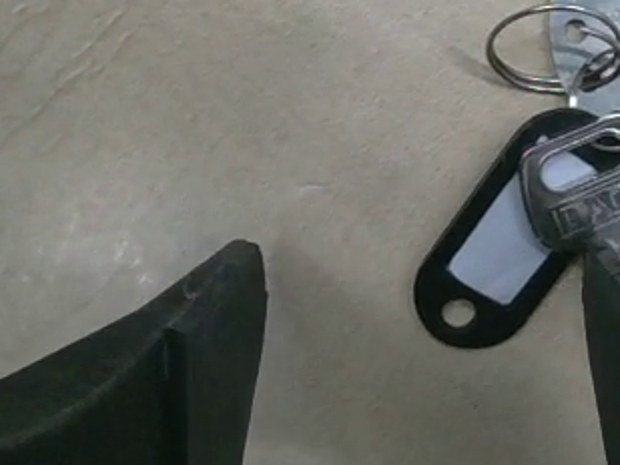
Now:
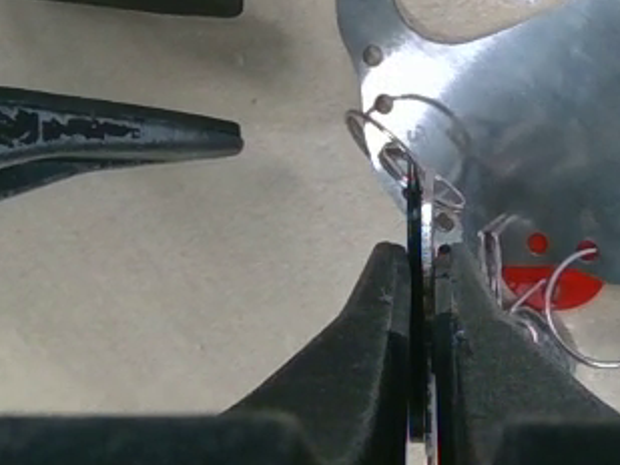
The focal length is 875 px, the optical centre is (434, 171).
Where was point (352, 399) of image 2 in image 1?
on the gripper
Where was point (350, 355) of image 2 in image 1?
on the gripper
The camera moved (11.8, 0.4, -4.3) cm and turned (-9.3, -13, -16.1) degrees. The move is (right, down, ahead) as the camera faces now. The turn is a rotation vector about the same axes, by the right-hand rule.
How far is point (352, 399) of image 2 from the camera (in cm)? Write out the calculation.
Same point in image 1: it moves with the camera, so can't triangulate
Estimated depth ≈ 8.1 cm
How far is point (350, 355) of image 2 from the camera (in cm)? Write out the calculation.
Same point in image 1: it moves with the camera, so can't triangulate
Estimated depth ≈ 9.5 cm
